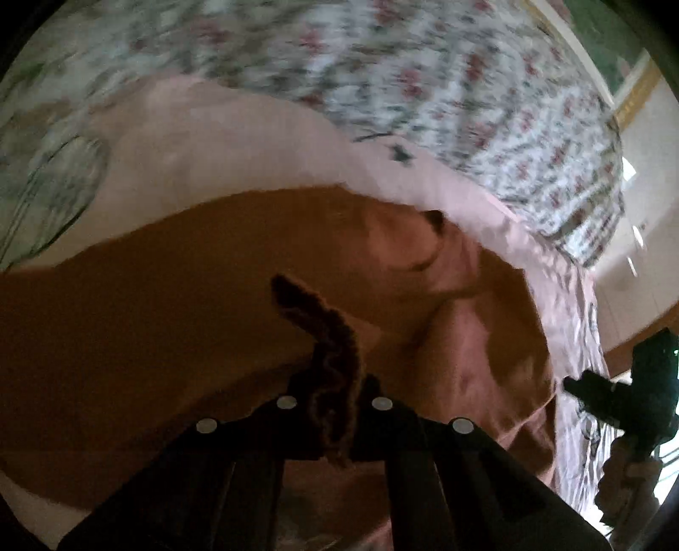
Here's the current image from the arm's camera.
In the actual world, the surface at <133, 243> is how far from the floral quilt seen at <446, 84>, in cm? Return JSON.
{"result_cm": 40}
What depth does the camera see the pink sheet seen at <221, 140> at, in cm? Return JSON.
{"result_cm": 21}
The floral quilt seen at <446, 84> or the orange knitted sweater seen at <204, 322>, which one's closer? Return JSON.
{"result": "orange knitted sweater"}
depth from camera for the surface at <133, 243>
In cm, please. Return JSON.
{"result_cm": 15}
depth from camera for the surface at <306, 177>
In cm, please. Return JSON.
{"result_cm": 24}
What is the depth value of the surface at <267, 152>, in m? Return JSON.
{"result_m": 0.23}
